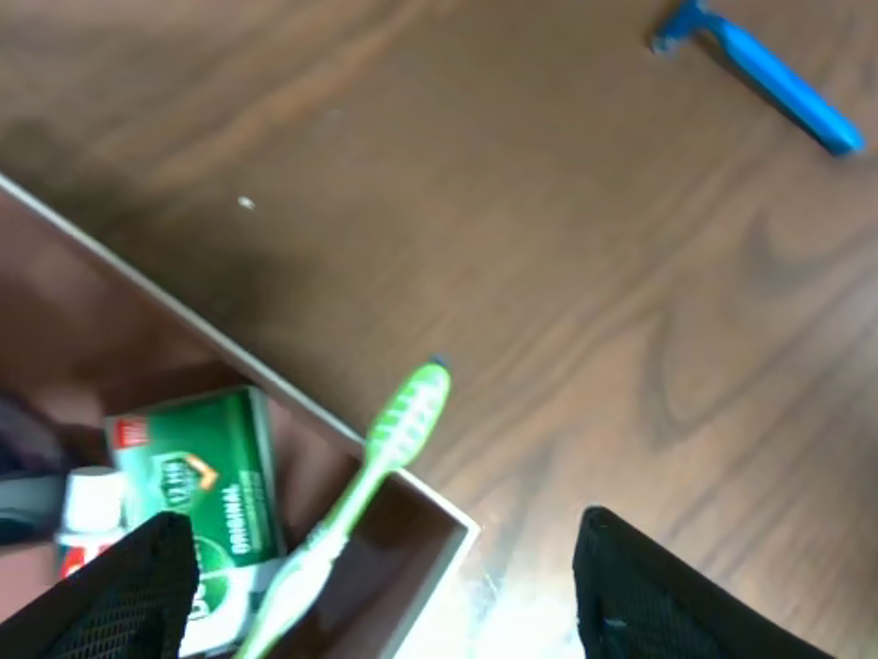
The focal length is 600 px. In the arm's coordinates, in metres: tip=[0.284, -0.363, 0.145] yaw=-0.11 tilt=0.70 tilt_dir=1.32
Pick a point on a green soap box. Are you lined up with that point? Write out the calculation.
Green soap box: pixel (211, 504)
Spot straight below the gripper: (321, 501)
Offset right in the image ~ -0.039 m
Offset up in the image ~ 0.001 m
Image right, in the arm's axes = (cos(yaw), sin(yaw)) = (cos(-0.11), sin(-0.11)) = (0.994, -0.110)
Image up, in the arm's axes = (-sin(yaw), cos(yaw)) = (0.110, 0.994)
Move = offset right * image right + offset up * image up = -0.039 * (0.994, -0.110) + 0.001 * (0.110, 0.994) = (-0.039, 0.005) m
Goal = tip + move = (0.284, -0.363) + (-0.039, 0.005) = (0.245, -0.358) m
Distance to move = sqrt((-0.039)**2 + 0.005**2) = 0.039 m
Lined up (within 0.02 m)? 0.039 >= 0.02, so no
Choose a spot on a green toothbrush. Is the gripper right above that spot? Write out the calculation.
Green toothbrush: pixel (370, 471)
Spot straight below the gripper: (321, 501)
Offset right in the image ~ 0.008 m
Offset up in the image ~ 0.012 m
Image right, in the arm's axes = (cos(yaw), sin(yaw)) = (cos(-0.11), sin(-0.11)) = (0.994, -0.110)
Image up, in the arm's axes = (-sin(yaw), cos(yaw)) = (0.110, 0.994)
Move = offset right * image right + offset up * image up = 0.008 * (0.994, -0.110) + 0.012 * (0.110, 0.994) = (0.009, 0.011) m
Goal = tip + move = (0.284, -0.363) + (0.009, 0.011) = (0.293, -0.352) m
Distance to move = sqrt(0.009**2 + 0.011**2) = 0.014 m
Lined up (within 0.02 m)? 0.014 < 0.02, so yes
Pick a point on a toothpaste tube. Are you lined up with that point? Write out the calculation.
Toothpaste tube: pixel (81, 531)
Spot straight below the gripper: (321, 501)
Offset right in the image ~ -0.082 m
Offset up in the image ~ -0.009 m
Image right, in the arm's axes = (cos(yaw), sin(yaw)) = (cos(-0.11), sin(-0.11)) = (0.994, -0.110)
Image up, in the arm's axes = (-sin(yaw), cos(yaw)) = (0.110, 0.994)
Move = offset right * image right + offset up * image up = -0.082 * (0.994, -0.110) + (-0.009) * (0.110, 0.994) = (-0.082, 0.000) m
Goal = tip + move = (0.284, -0.363) + (-0.082, 0.000) = (0.202, -0.363) m
Distance to move = sqrt((-0.082)**2 + 0.000**2) = 0.082 m
Lined up (within 0.02 m)? 0.082 >= 0.02, so no
